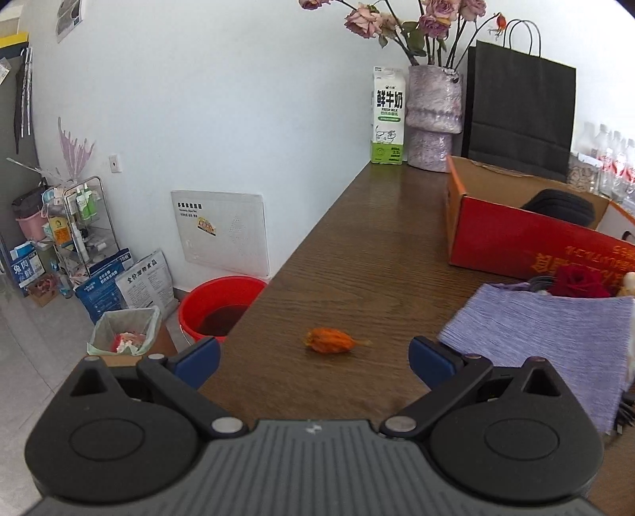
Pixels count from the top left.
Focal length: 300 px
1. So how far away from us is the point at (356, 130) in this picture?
That's 0.721 m.
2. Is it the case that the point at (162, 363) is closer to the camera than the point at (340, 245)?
yes
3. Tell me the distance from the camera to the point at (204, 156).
About 0.921 m from the camera.
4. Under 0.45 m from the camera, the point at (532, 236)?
yes
